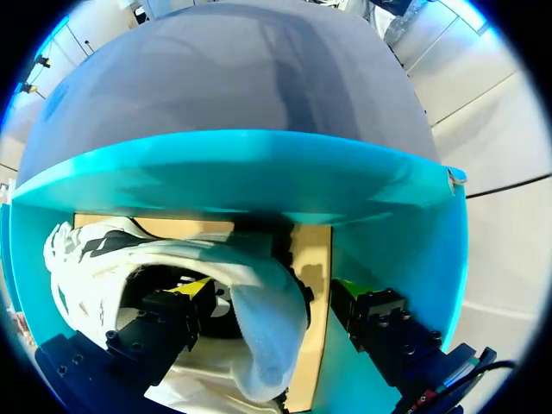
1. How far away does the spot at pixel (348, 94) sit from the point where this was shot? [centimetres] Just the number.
20.5
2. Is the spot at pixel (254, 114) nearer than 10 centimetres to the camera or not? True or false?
false
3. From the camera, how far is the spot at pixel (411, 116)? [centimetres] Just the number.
21.6
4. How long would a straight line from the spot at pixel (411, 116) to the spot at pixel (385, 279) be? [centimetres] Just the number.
29.9
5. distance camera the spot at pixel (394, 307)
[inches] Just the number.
2.4
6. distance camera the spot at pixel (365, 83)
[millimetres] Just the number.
214
